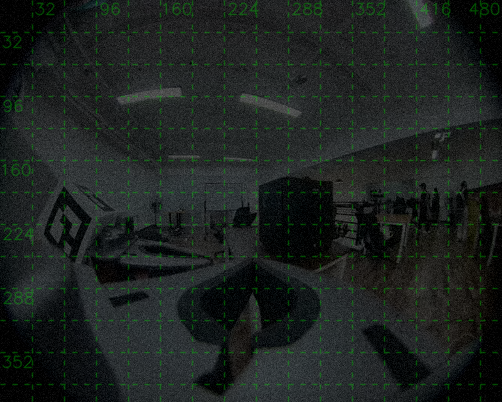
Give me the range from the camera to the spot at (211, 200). 4.13 meters
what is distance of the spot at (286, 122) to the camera 3.72 meters
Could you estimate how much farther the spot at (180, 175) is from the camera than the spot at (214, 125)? 1.58 meters
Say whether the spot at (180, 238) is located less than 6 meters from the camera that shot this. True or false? True
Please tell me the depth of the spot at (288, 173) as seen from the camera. 4.72 meters
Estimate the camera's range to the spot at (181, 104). 2.67 meters
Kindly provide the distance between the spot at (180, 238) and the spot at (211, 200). 1.71 meters
